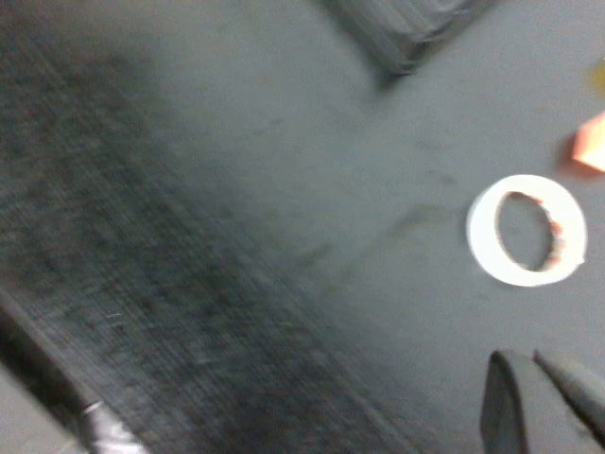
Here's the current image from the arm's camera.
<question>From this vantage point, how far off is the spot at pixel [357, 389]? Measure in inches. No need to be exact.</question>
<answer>17 in or so.</answer>
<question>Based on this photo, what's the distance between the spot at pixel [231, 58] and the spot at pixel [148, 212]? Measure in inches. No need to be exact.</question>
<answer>It comes to 6 in.</answer>
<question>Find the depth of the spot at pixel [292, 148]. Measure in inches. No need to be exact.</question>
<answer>I'd estimate 18 in.</answer>
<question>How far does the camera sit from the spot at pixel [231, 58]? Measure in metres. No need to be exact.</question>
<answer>Looks like 0.47 m.</answer>
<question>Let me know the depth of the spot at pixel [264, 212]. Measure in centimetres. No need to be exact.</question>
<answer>45 cm.</answer>
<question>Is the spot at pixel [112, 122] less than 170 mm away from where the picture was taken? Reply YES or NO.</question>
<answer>NO.</answer>
